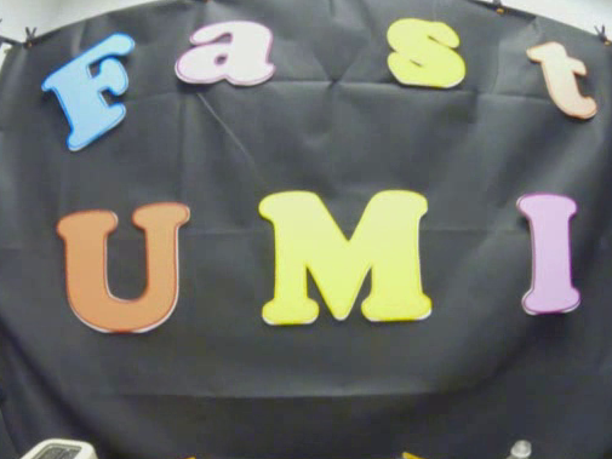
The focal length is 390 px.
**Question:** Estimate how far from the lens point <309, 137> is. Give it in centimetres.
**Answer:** 82.7 cm

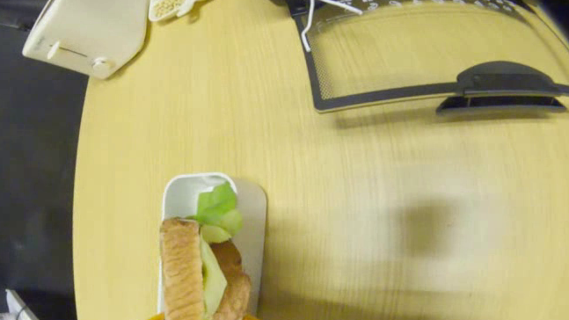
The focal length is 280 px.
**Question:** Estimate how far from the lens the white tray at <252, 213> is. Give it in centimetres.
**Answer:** 20.7 cm

